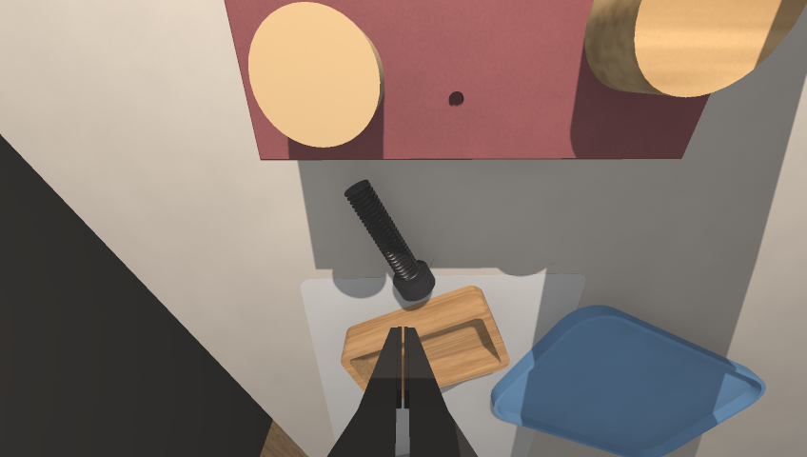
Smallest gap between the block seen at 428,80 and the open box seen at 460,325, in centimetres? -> 10.9 cm
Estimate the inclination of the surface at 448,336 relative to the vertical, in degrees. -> 90 deg
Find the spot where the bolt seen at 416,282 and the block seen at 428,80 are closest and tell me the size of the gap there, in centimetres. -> 2.8 cm
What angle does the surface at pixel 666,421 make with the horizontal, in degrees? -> 0 deg
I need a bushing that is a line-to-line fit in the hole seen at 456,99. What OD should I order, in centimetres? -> 0.4 cm
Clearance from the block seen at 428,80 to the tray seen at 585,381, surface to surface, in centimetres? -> 13.8 cm
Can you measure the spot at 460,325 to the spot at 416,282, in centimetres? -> 6.6 cm
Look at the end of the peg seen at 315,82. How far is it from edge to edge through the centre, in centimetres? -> 2.8 cm
